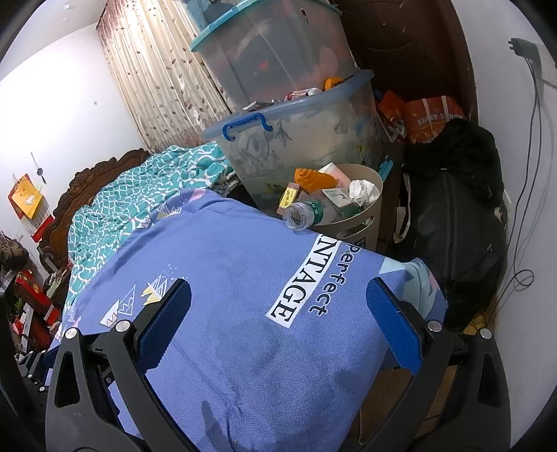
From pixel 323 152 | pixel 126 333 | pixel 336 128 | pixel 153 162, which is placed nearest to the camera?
pixel 126 333

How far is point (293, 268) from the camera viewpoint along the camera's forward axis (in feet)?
0.90

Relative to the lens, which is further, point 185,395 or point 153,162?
point 153,162

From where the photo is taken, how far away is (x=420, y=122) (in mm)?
776

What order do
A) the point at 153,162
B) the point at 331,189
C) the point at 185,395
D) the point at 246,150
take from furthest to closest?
the point at 153,162 → the point at 246,150 → the point at 331,189 → the point at 185,395

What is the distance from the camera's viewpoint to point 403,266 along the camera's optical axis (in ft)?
0.70

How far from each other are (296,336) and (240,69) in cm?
60.9

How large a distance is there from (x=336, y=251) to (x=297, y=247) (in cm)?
5.8

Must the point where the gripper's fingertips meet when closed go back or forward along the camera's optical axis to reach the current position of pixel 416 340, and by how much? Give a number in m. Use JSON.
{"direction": "back", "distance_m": 0.071}

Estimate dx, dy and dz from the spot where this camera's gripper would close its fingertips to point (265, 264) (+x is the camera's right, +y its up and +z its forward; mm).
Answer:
(-19, -21, 170)

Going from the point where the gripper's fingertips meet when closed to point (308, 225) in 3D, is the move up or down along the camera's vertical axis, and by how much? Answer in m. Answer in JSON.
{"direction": "up", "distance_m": 0.034}

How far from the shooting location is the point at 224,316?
0.25 metres

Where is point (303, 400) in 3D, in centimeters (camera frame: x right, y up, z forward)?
(2.2, -15.6, 14.2)

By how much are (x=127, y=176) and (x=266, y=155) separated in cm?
195.0

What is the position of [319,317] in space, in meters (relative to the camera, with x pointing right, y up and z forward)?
(0.043, -0.097, 0.207)

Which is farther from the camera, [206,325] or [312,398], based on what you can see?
[206,325]

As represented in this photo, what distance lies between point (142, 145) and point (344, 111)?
2528 mm

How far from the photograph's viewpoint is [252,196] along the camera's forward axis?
748 millimetres

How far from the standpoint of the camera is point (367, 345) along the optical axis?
16.4 centimetres

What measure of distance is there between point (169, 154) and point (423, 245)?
1717 mm

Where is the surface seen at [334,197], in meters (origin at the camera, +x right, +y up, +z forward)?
(0.094, 0.044, 0.350)

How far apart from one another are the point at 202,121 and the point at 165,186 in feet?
2.51

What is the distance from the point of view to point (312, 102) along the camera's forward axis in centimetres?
37.4

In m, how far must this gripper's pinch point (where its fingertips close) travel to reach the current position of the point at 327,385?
0.12

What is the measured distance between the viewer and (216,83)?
1.15 meters

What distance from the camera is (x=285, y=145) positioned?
50.5 cm

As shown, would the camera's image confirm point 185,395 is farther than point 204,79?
No
